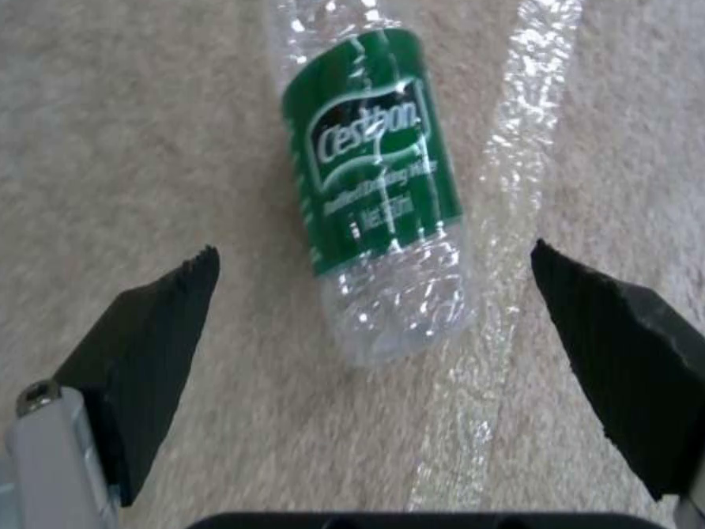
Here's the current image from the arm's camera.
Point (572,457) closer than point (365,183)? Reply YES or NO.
NO.
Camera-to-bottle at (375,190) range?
12.2 cm.
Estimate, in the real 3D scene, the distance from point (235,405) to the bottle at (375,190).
9.0 cm.
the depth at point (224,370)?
15.8 cm.
